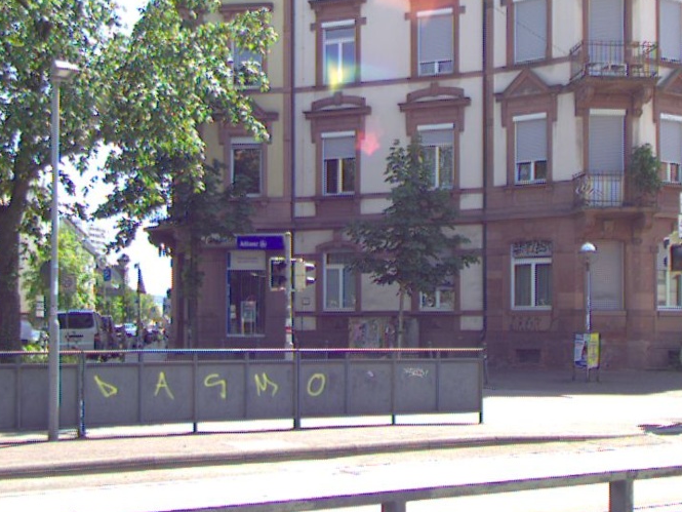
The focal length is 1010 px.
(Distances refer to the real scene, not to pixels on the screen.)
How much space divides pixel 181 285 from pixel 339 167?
761 centimetres

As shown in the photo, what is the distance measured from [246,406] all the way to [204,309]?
22.0 metres

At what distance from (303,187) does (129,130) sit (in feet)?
48.4

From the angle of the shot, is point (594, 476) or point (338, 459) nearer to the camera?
point (594, 476)

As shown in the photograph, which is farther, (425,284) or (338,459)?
(425,284)

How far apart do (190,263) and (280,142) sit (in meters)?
5.93

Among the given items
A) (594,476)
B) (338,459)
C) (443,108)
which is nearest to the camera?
(594,476)

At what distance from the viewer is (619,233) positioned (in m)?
30.6

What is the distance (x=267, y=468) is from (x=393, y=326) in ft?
63.7

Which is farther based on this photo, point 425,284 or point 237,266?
point 237,266

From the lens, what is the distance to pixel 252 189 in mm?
34715

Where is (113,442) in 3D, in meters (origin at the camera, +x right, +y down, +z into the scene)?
(-2.36, 1.86, 10.32)

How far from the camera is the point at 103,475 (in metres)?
9.28

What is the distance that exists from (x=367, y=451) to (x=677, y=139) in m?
23.8

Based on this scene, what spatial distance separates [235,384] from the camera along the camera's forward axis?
41.5 ft

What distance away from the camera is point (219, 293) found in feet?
113

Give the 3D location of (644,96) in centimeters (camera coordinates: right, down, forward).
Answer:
(916, -460, 3109)

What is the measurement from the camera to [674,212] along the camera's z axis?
50.7ft

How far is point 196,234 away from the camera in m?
31.2

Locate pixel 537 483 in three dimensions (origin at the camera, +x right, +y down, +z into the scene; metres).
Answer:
(1.75, 1.96, 8.98)

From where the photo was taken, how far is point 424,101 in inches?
1298

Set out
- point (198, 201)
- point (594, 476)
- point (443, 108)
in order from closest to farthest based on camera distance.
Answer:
1. point (594, 476)
2. point (198, 201)
3. point (443, 108)

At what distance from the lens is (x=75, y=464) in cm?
962
